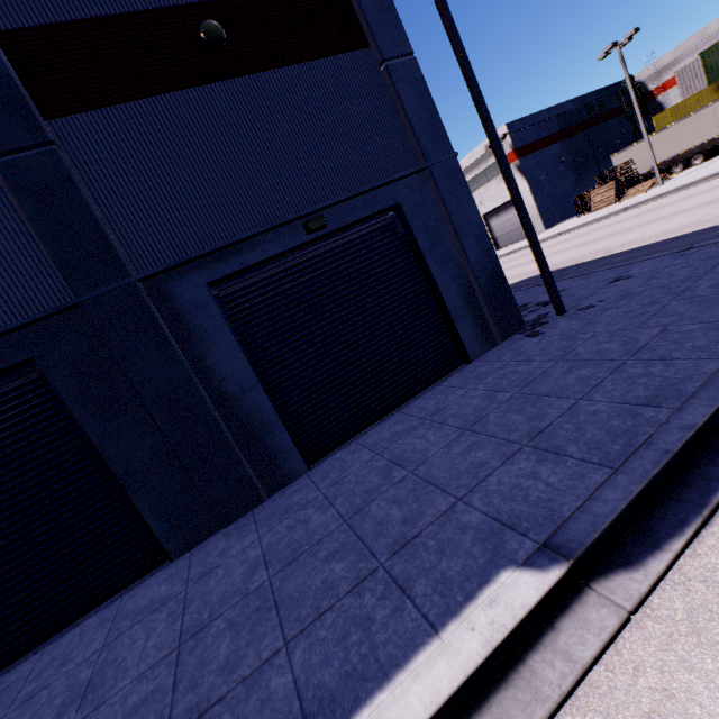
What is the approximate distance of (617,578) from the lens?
3.04 meters

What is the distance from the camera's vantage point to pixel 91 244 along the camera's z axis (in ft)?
20.5

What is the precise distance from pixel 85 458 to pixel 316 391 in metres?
4.52

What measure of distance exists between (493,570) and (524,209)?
847cm

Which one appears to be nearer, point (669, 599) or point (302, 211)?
point (669, 599)

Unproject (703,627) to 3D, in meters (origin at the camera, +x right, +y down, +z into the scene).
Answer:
(2.43, 1.89, 2.54)

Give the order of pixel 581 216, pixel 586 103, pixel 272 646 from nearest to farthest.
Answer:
pixel 272 646, pixel 581 216, pixel 586 103

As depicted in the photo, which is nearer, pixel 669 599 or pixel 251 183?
pixel 669 599

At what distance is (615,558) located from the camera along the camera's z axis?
3193 mm

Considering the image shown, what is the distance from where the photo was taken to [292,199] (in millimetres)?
7801

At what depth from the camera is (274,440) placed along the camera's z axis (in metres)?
7.59

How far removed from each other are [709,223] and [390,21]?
1205cm

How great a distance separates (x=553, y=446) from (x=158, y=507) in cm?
685

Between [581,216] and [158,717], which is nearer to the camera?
[158,717]

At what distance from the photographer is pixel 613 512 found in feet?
11.0

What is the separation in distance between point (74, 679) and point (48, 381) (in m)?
4.56

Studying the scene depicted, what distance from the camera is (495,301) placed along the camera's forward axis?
377 inches

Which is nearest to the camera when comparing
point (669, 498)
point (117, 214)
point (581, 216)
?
point (669, 498)

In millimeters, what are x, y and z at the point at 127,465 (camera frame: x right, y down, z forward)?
(-4258, 1948, 6598)

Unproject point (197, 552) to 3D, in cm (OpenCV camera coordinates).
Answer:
(-299, 355, 662)

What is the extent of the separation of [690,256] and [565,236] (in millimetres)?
20145

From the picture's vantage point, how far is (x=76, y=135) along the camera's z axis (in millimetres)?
6379

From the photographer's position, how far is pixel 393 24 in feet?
28.0
